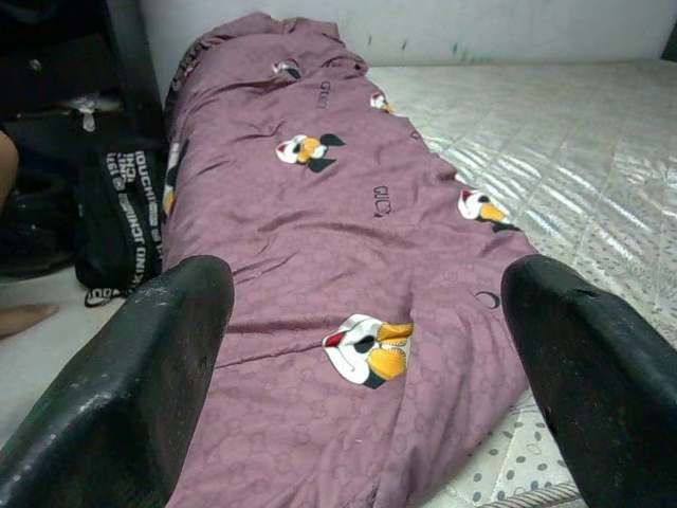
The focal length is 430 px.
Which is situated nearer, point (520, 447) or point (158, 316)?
point (158, 316)

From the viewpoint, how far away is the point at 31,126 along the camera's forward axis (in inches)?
38.43

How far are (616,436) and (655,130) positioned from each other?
48.22 inches

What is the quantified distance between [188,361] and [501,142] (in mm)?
950

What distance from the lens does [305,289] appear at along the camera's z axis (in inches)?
18.72

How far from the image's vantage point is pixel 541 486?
1.069 feet

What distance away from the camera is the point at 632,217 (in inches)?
26.37

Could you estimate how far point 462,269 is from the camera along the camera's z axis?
17.83 inches

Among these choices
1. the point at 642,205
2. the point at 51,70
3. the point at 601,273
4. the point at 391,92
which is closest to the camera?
the point at 601,273

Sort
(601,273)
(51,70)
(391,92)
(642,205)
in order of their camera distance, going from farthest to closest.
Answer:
(391,92)
(51,70)
(642,205)
(601,273)

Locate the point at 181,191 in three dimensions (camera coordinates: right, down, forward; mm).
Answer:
(-273, -106, 729)

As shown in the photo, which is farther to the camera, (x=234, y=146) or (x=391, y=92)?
(x=391, y=92)

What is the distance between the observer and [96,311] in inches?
40.10

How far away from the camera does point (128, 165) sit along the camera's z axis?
3.411ft

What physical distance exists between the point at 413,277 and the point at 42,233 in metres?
0.986

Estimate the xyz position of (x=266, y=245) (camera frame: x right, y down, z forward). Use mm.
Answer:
(-98, -11, 557)

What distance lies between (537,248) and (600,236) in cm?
11.1

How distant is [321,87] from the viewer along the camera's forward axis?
1070mm

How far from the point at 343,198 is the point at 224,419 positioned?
390 millimetres

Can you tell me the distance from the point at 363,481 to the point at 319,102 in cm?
89.8

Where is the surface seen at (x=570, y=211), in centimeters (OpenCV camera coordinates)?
(36.3, -6.8, 68.0)

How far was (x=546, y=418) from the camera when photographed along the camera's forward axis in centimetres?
8.5

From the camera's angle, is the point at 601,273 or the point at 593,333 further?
the point at 601,273
